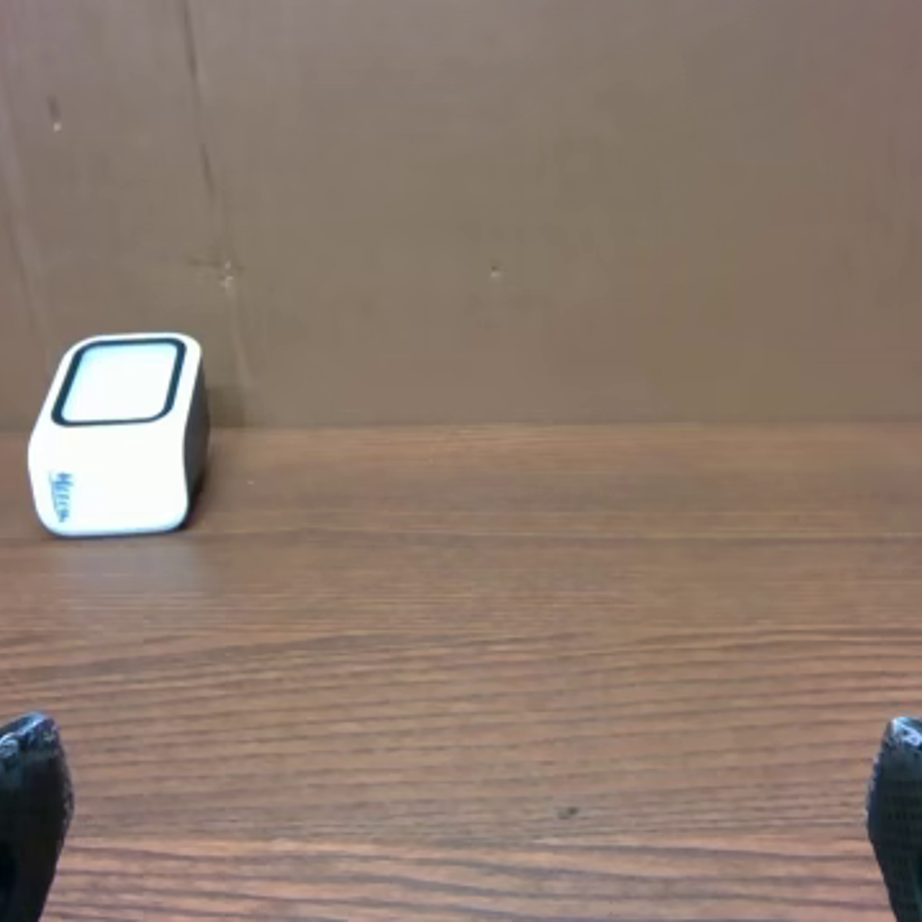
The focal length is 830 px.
Compared with the jaws, is the small white box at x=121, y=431 on the left or the right?
A. left
B. right
A

How far ahead along the tool axis is the small white box from the TCP?
A. 375 mm
B. 100 mm
C. 193 mm
A

